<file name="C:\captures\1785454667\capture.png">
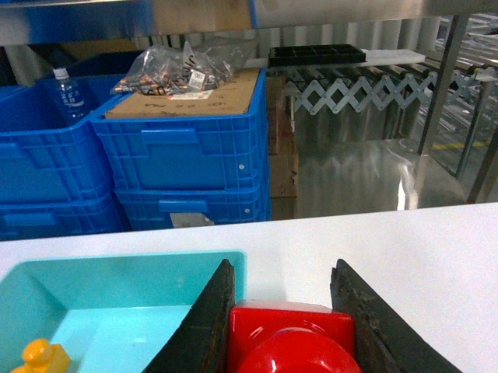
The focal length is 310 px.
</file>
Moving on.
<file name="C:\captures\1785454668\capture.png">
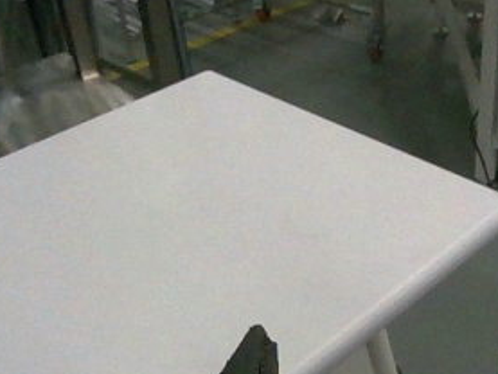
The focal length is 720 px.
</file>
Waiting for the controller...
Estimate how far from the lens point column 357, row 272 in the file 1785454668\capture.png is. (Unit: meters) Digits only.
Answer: 0.596
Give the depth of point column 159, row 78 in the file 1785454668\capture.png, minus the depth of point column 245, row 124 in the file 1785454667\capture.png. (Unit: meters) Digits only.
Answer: 0.769
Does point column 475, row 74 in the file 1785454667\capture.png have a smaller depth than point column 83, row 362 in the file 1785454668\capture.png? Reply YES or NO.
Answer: NO.
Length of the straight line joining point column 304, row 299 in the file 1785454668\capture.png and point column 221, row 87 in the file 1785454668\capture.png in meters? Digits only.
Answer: 0.427
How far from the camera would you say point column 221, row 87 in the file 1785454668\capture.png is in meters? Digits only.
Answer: 0.936
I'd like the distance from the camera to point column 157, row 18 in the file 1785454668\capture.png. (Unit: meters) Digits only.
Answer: 1.267
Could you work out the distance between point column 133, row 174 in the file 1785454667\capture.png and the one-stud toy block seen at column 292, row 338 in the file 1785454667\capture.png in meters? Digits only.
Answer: 0.633
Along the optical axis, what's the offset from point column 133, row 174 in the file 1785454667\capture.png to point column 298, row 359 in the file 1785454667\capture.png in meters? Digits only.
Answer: -0.579
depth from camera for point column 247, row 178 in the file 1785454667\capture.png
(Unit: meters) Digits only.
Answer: 0.624
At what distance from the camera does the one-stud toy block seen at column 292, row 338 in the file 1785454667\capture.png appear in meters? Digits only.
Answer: 0.067
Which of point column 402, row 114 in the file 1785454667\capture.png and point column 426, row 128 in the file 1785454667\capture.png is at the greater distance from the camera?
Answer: point column 402, row 114 in the file 1785454667\capture.png
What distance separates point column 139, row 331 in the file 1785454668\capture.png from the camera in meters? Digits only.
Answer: 0.578
